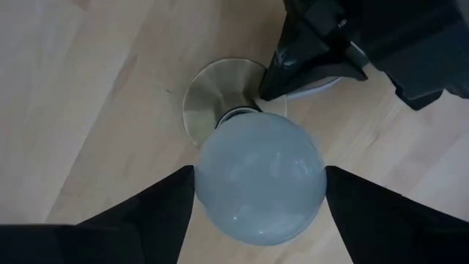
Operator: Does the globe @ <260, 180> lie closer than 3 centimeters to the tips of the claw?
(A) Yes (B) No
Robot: (A) Yes
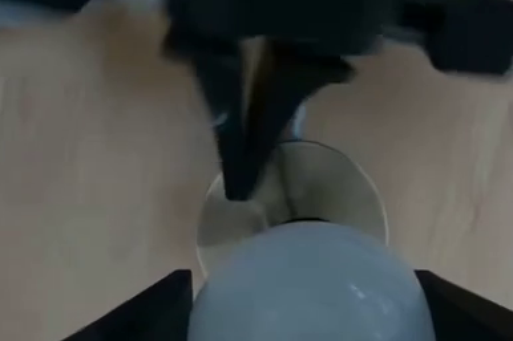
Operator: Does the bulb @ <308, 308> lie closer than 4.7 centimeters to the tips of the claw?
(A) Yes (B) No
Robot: (A) Yes
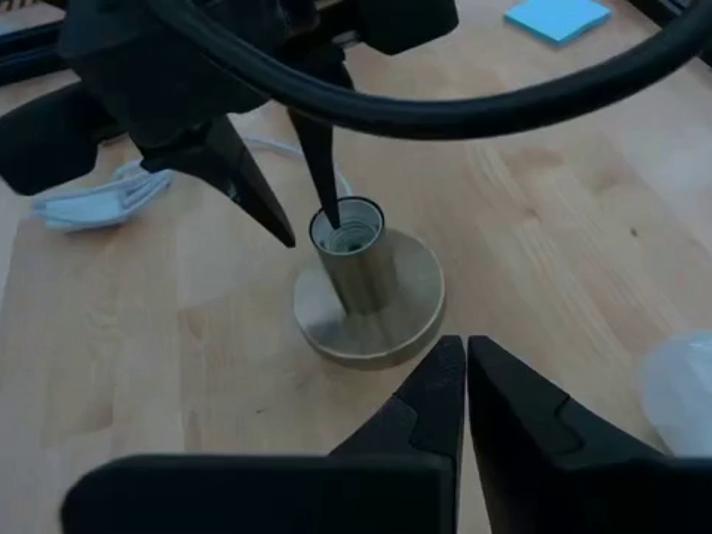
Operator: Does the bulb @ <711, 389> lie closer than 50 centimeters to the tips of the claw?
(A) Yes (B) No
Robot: (A) Yes
